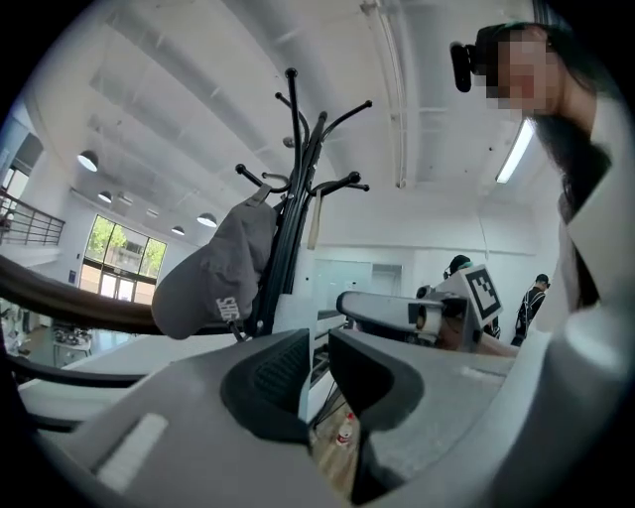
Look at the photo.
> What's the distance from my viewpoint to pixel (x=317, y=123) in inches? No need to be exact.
15 inches
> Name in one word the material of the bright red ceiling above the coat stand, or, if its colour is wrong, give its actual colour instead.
White
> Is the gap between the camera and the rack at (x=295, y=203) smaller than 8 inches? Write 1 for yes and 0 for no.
0
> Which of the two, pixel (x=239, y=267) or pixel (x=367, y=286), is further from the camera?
pixel (x=367, y=286)
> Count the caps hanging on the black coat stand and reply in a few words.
One cap
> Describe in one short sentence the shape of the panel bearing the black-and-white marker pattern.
The panel is square.
